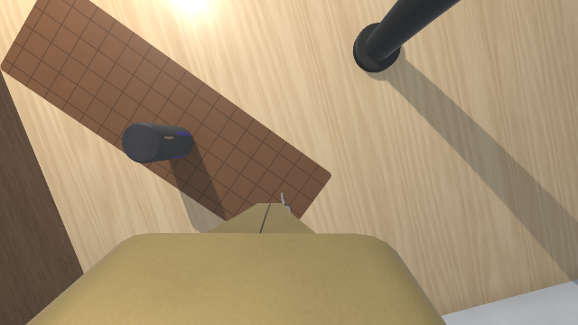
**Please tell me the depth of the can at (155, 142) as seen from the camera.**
35.2 centimetres from the camera.

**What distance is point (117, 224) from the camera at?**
The camera is 49.2 centimetres from point (117, 224).

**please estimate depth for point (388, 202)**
About 48.9 centimetres.

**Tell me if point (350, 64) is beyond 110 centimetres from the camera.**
no

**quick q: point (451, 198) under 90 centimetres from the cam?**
yes

